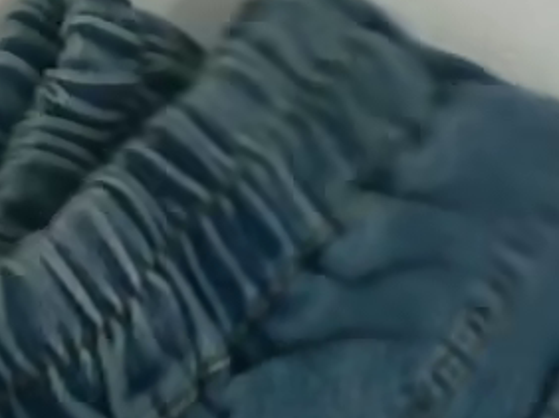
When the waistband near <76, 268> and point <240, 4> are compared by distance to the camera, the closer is the waistband near <76, 268>.
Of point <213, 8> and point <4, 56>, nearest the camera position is point <4, 56>.
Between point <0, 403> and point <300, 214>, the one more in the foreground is point <0, 403>.
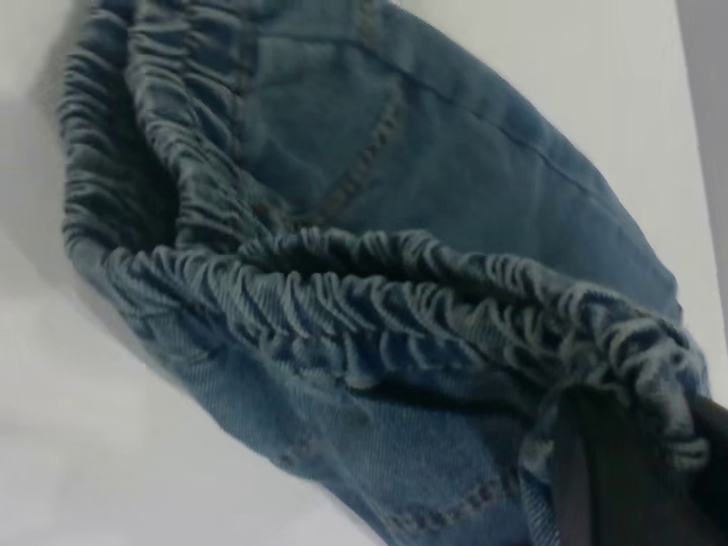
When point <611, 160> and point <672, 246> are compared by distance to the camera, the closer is point <611, 160>.
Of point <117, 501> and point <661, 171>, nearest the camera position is point <117, 501>.
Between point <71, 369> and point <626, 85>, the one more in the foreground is point <71, 369>.
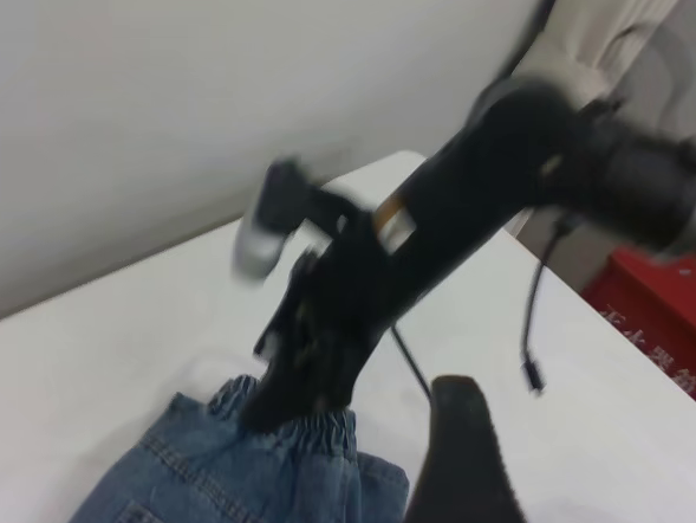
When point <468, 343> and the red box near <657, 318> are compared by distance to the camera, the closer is point <468, 343>.
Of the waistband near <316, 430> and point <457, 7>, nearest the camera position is the waistband near <316, 430>.
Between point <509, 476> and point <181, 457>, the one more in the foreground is point <181, 457>.
